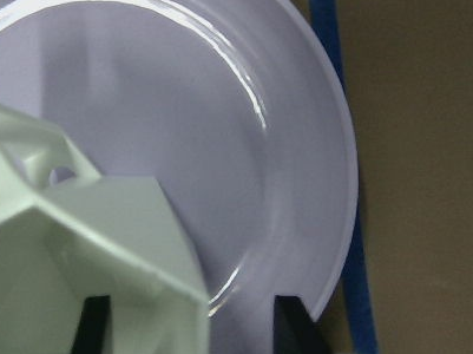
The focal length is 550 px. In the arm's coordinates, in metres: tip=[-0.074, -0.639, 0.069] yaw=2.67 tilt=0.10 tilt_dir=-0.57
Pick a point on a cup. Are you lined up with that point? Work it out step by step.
Cup: at (11, 288)
Spot straight below the gripper: (200, 252)
Gap right in the picture ≈ -0.060 m
Gap up in the picture ≈ 0.004 m
Picture right, in the arm's axes = (cos(yaw), sin(yaw)) = (cos(2.67), sin(2.67)) = (-0.891, 0.454)
Picture up, in the arm's axes = (-sin(yaw), cos(yaw)) = (-0.454, -0.891)
Move = gap right · picture right + gap up · picture up = -0.060 · (-0.891, 0.454) + 0.004 · (-0.454, -0.891) = (0.052, -0.031) m
Goal = tip + move = (-0.074, -0.639) + (0.052, -0.031) = (-0.022, -0.670) m
Length of the move = √(0.052² + (-0.031)²) = 0.061 m
Lined up (within 0.02 m)? 0.061 ≥ 0.02, so no
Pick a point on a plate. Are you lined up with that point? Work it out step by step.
Plate: at (127, 17)
Spot straight below the gripper: (200, 252)
Gap right in the picture ≈ -0.028 m
Gap up in the picture ≈ 0.095 m
Picture right, in the arm's axes = (cos(yaw), sin(yaw)) = (cos(2.67), sin(2.67)) = (-0.891, 0.454)
Picture up, in the arm's axes = (-sin(yaw), cos(yaw)) = (-0.454, -0.891)
Move = gap right · picture right + gap up · picture up = -0.028 · (-0.891, 0.454) + 0.095 · (-0.454, -0.891) = (-0.018, -0.097) m
Goal = tip + move = (-0.074, -0.639) + (-0.018, -0.097) = (-0.092, -0.736) m
Length of the move = √((-0.018)² + (-0.097)²) = 0.099 m
Lined up (within 0.02 m)? 0.099 ≥ 0.02, so no
